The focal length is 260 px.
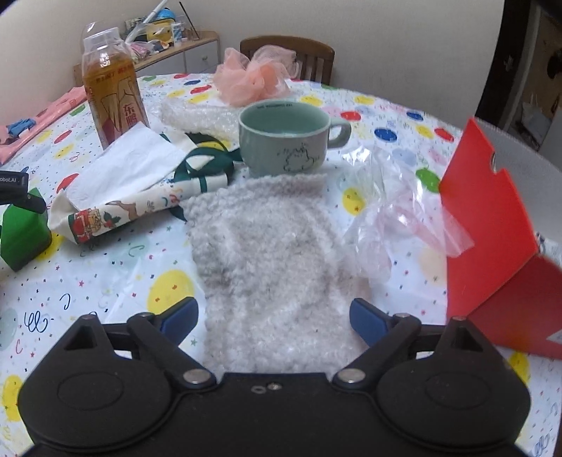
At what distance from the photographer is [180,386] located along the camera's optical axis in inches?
2.03

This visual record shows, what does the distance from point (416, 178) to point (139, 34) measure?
106.2 centimetres

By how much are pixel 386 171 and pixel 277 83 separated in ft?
0.818

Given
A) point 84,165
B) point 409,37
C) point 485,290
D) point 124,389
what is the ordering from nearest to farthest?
point 124,389 → point 485,290 → point 84,165 → point 409,37

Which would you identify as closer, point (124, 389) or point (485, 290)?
point (124, 389)

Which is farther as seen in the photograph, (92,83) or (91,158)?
(91,158)

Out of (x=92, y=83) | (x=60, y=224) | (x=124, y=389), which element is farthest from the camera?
(x=92, y=83)

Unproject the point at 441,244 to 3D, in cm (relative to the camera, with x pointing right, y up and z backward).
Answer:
(16.6, -0.5, -22.4)

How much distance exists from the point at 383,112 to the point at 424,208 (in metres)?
0.257

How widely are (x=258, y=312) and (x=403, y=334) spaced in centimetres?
9.7

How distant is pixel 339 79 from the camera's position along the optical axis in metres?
1.005

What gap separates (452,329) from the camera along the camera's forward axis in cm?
7.3

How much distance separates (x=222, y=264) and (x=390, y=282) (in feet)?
0.441

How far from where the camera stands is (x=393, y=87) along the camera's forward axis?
3.095ft

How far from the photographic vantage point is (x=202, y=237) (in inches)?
7.07

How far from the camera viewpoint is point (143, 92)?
1.609 ft

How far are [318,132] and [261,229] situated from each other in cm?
9.5

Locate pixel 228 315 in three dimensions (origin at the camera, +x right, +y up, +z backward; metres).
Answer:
(-0.031, -0.049, -0.163)

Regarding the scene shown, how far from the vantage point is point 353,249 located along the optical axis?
19.5 cm

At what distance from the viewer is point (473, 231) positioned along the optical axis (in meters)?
0.174

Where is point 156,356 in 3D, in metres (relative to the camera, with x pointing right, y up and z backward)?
(-0.033, -0.032, -0.061)

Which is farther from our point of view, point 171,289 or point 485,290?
point 171,289

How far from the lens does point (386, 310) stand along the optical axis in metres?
0.184
